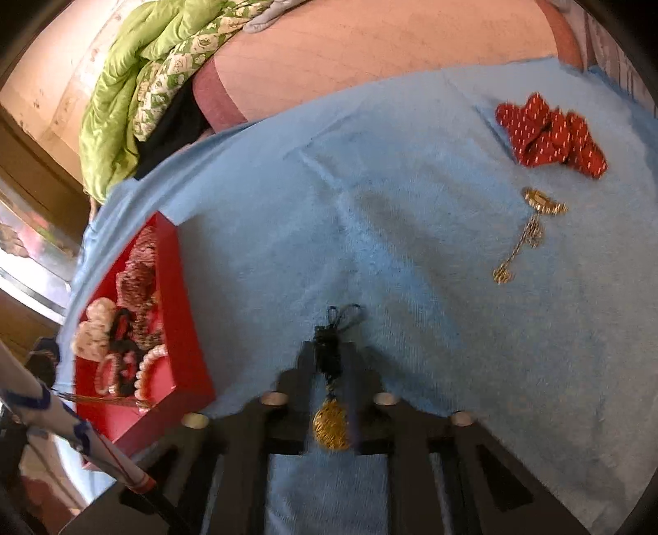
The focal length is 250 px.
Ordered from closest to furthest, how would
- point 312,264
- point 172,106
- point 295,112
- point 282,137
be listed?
point 312,264, point 282,137, point 295,112, point 172,106

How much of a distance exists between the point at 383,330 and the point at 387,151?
14.8cm

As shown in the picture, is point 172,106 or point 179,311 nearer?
point 179,311

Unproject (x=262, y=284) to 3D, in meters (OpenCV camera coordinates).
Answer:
(-0.043, 0.000, 0.172)

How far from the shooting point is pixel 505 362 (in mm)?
91

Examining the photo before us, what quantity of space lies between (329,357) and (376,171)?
5.47 inches

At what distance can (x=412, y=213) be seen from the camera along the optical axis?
0.148 m

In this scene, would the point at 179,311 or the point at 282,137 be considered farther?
the point at 282,137

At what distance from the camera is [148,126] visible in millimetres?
384

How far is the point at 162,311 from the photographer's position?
6.06 inches

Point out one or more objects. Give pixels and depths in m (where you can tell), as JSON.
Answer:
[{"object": "red dotted scrunchie", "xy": [551, 136]}, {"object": "round gold pendant", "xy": [331, 424], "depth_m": 0.108}, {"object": "blue cloth", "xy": [411, 246], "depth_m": 0.138}]

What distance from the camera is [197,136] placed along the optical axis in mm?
447

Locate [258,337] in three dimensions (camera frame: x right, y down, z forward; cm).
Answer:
(-4.2, 3.4, 15.4)

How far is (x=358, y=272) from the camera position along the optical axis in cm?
14.5

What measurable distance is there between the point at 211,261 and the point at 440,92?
0.305m

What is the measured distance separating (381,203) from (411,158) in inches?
2.08

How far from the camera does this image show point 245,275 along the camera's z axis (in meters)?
0.183

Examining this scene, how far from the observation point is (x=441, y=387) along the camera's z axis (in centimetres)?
9.9
